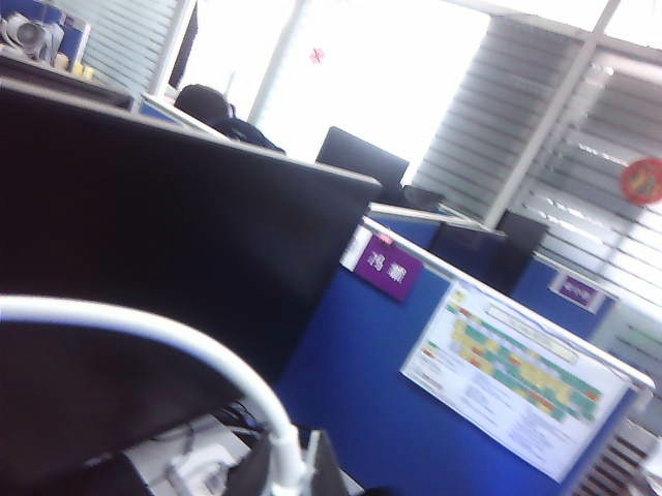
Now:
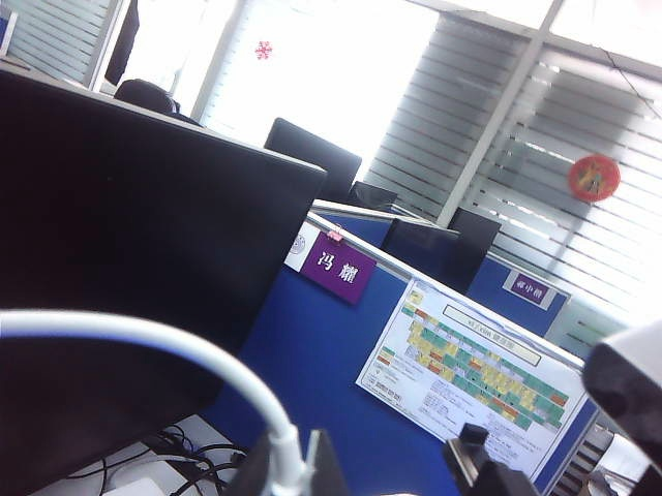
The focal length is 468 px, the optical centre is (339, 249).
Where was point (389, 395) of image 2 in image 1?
[432, 385]
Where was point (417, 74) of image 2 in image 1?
[467, 77]
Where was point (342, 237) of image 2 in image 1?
[392, 240]
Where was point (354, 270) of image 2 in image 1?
[402, 270]
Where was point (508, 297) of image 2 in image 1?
[554, 298]
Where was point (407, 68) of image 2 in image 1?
[457, 71]
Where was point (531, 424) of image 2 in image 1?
[566, 417]
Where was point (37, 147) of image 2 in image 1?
[173, 178]
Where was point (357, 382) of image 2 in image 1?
[403, 372]
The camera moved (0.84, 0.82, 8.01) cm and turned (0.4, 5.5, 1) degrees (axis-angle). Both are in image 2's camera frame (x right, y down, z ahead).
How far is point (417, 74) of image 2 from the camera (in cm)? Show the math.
Same point in image 1: (467, 77)
Lens distortion: small
With the camera's turn undone = (467, 77) rotated by (-0.4, -5.5, -1) degrees = (417, 82)
Parallax in y = 82 - 74 = 8 px, too small to triangulate
Depth ≈ 205.9 cm
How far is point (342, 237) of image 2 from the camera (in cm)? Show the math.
Same point in image 1: (392, 240)
Lens distortion: small
With the camera's turn undone = (392, 240) rotated by (-0.4, -5.5, -1) degrees = (347, 243)
Parallax in y = 243 - 237 = 6 px, too small to triangulate
Depth ≈ 78.5 cm
